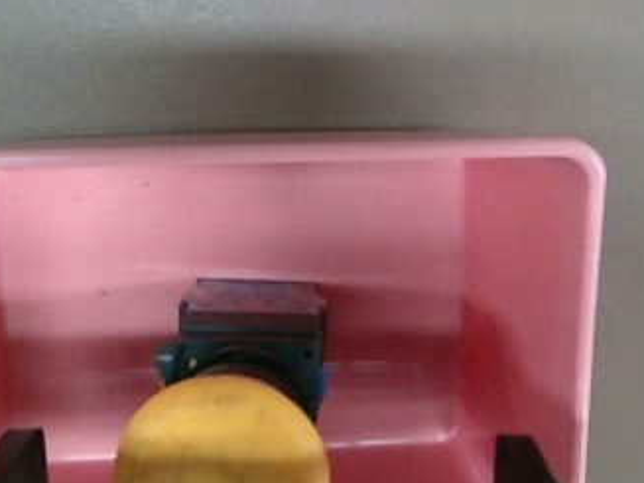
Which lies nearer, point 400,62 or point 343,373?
point 400,62

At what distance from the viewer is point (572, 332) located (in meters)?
0.162

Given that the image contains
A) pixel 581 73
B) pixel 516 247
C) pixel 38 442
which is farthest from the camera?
pixel 581 73

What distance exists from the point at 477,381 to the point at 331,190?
6.8 cm

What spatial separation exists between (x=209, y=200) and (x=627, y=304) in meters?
0.125

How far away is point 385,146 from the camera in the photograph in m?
0.156

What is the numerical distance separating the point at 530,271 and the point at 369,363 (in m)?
0.064

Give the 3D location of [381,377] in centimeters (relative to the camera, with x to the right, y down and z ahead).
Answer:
(1.7, 3.9, 22.5)

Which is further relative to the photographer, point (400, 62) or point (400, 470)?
point (400, 470)

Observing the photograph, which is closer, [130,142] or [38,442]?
[38,442]

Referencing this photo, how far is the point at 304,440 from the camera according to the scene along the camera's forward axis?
0.137m

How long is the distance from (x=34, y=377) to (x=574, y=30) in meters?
0.176

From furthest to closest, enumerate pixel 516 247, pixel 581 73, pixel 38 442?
pixel 581 73 > pixel 516 247 > pixel 38 442

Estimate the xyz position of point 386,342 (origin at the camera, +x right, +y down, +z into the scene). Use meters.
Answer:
(0.019, 0.028, 0.222)

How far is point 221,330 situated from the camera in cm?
16.9

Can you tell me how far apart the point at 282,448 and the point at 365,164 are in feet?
0.302

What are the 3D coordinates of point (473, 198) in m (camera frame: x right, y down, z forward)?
(0.041, -0.012, 0.205)

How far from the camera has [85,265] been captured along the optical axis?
0.207 meters

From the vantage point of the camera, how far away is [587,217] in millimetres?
151

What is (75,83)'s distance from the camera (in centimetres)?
19.6

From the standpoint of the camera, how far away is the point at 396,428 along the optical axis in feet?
0.754

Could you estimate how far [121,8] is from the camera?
0.192 m
